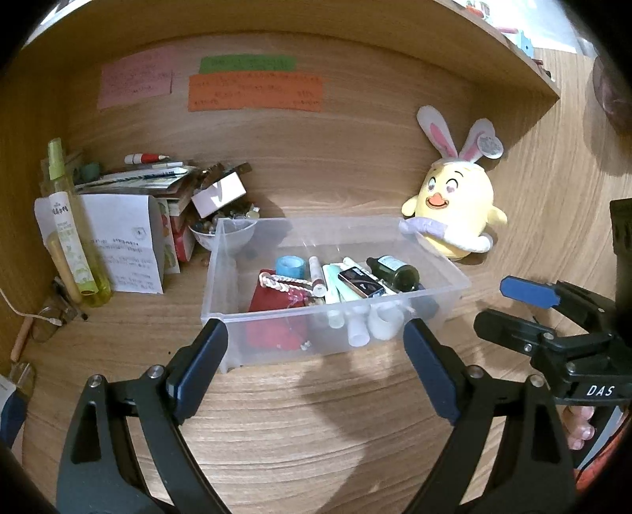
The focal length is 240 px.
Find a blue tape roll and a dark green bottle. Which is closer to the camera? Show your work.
Blue tape roll: pixel (288, 265), depth ≈ 31.8 cm
Dark green bottle: pixel (398, 273), depth ≈ 26.1 cm
Depths: 26.1 < 31.8
Answer: dark green bottle
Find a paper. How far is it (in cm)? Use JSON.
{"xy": [231, 89], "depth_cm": 28.5}
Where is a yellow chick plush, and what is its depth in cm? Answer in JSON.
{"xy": [453, 207], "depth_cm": 33.2}
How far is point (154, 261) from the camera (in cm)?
24.0
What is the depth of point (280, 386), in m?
0.190
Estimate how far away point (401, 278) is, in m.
0.266
